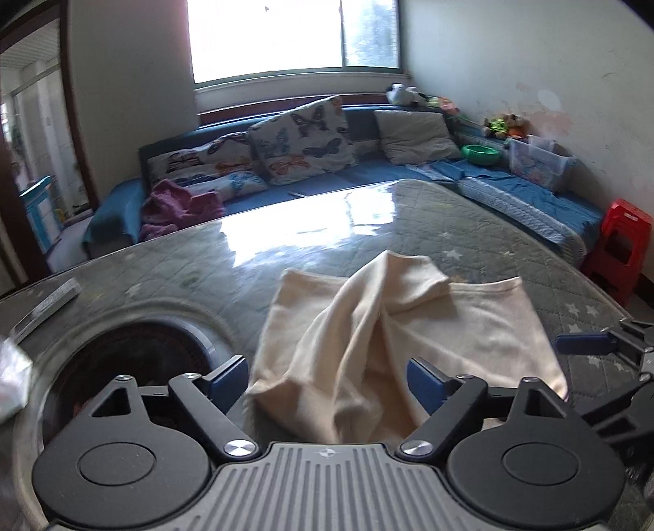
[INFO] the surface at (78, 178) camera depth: 9.1 ft
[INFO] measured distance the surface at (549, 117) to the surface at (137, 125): 8.9 ft
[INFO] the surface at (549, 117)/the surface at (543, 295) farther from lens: The surface at (549, 117)
